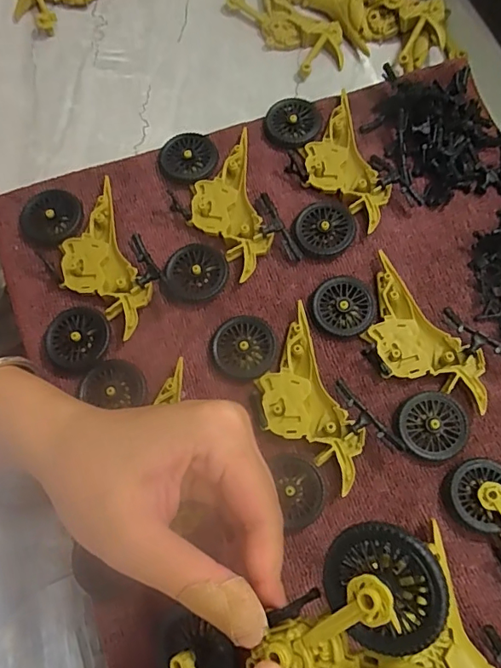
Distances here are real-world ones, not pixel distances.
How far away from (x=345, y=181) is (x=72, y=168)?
0.177 metres

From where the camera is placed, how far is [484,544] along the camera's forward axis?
254 mm

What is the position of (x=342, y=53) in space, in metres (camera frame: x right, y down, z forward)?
(0.066, -0.203, 0.357)

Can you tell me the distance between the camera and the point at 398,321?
11.19 inches

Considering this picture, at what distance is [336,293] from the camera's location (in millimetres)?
290

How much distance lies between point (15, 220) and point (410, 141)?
0.843ft

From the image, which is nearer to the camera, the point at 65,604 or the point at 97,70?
the point at 65,604

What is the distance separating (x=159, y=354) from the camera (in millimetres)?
285

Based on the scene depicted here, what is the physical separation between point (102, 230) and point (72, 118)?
99mm

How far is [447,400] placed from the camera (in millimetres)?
267

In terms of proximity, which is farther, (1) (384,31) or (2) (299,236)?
(1) (384,31)

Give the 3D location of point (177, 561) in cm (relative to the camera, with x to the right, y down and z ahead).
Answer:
(-2.5, 7.7, 16.2)

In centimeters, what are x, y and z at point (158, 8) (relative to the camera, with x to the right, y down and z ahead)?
(-7.0, -24.8, 37.8)

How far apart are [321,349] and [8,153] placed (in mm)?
249

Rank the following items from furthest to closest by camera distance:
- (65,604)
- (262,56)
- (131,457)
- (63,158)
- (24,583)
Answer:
(262,56), (63,158), (65,604), (24,583), (131,457)

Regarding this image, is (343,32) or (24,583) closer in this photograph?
(24,583)

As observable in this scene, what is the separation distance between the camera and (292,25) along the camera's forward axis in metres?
0.360

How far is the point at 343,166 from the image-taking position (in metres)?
0.318

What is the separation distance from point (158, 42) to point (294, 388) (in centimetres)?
27.8

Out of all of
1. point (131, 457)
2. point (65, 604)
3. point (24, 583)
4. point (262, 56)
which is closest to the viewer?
point (131, 457)

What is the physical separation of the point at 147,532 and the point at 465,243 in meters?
0.255

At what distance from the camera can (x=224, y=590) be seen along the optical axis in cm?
16.2

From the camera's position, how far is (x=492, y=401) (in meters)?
0.272
